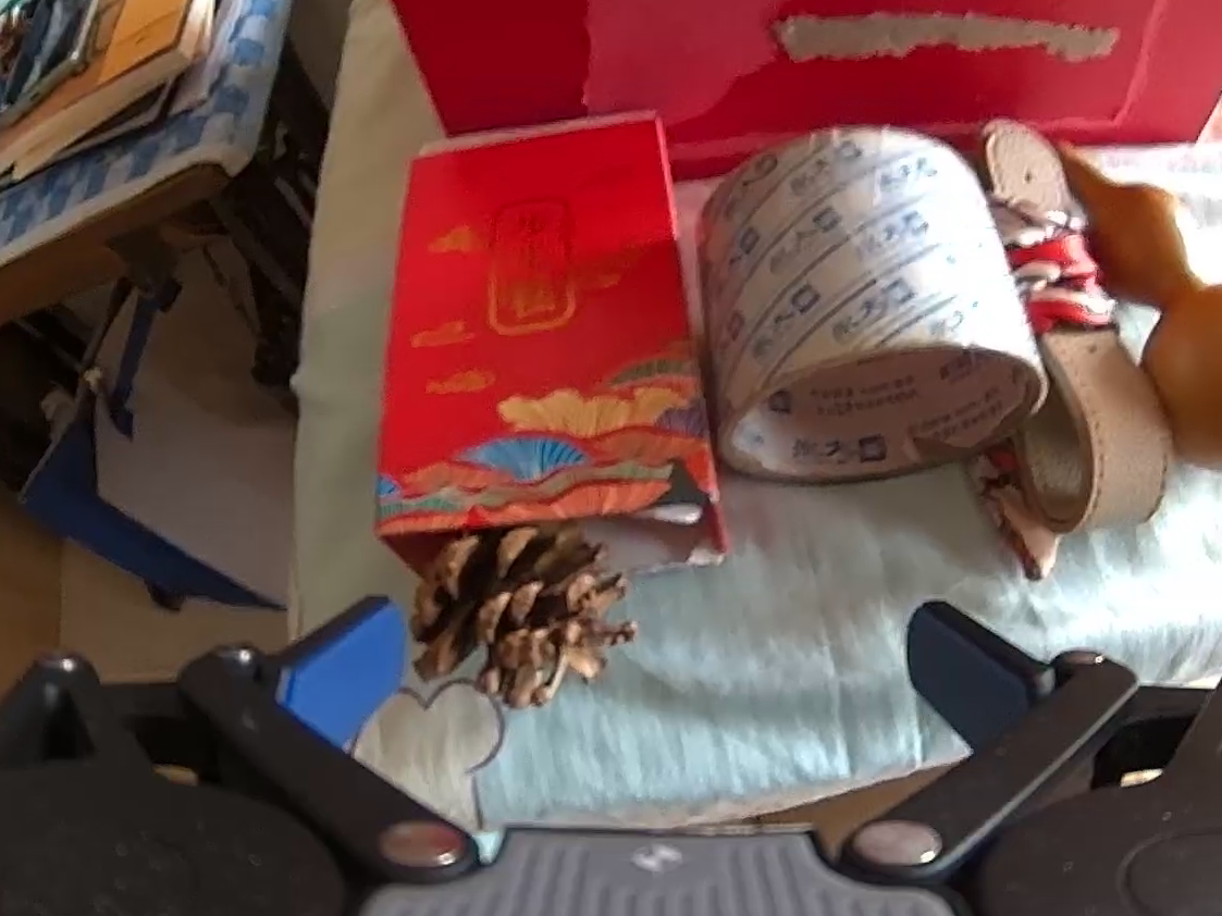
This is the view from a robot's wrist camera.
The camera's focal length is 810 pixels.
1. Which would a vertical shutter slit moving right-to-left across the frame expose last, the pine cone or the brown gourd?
the pine cone
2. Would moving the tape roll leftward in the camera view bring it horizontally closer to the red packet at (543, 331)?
yes
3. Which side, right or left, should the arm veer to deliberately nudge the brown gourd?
right
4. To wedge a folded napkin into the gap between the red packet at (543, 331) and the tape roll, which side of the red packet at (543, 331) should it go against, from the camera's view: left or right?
right
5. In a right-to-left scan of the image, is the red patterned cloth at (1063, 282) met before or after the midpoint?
before
